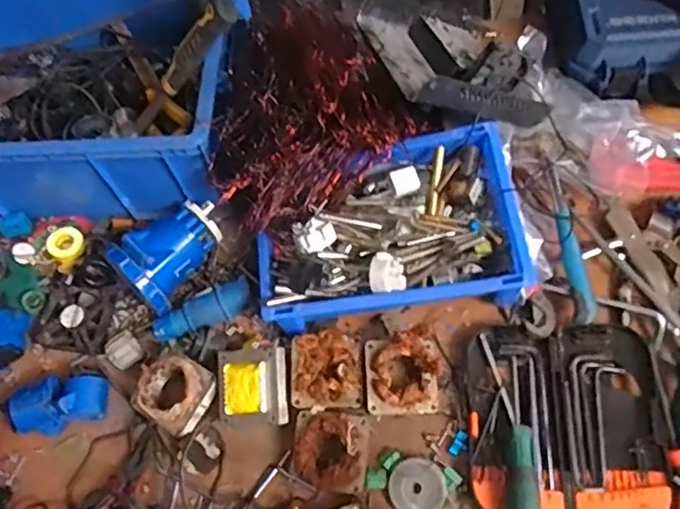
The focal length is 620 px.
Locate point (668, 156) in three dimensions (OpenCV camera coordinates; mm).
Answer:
(432, -129, 817)

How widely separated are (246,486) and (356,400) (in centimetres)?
16.1

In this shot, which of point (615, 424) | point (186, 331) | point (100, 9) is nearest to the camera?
point (615, 424)

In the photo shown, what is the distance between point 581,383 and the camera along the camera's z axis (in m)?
0.711

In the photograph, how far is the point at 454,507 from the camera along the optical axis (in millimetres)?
673

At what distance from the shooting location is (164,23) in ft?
2.982

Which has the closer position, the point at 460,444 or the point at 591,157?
the point at 460,444

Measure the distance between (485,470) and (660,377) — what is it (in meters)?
0.233

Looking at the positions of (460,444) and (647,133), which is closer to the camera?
(460,444)

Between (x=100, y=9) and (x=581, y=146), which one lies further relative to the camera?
(x=100, y=9)

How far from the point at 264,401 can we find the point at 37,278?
374 mm

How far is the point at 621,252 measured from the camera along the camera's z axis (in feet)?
2.540

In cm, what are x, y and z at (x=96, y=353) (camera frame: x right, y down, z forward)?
(-30.6, 12.4, 77.9)

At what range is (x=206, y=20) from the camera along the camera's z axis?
708 millimetres

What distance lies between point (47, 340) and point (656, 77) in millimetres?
882

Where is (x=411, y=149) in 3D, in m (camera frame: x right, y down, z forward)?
(0.088, -0.131, 0.773)

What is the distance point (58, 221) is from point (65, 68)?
0.225 m

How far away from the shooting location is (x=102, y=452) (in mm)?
749

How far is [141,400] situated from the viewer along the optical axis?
71.5 centimetres

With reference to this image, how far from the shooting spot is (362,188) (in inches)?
30.37

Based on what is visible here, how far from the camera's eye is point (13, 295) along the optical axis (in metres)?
0.822

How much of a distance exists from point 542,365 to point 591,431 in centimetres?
8.6

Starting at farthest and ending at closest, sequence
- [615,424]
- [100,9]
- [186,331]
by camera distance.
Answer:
[100,9]
[186,331]
[615,424]
